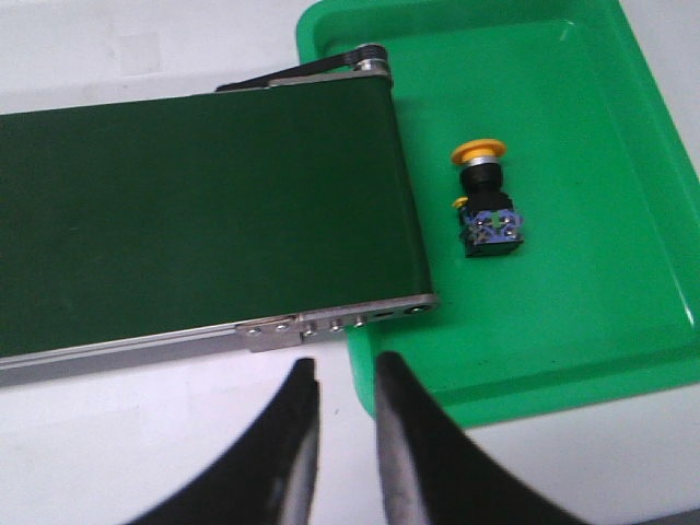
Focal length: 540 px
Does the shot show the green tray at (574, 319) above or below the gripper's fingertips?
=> In the shot, the green tray at (574, 319) is above the gripper's fingertips.
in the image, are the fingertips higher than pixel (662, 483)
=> Yes.
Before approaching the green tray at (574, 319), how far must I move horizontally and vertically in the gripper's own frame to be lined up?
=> It's 150mm right and 102mm down.
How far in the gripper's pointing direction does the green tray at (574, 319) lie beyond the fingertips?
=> Around 230mm to go.
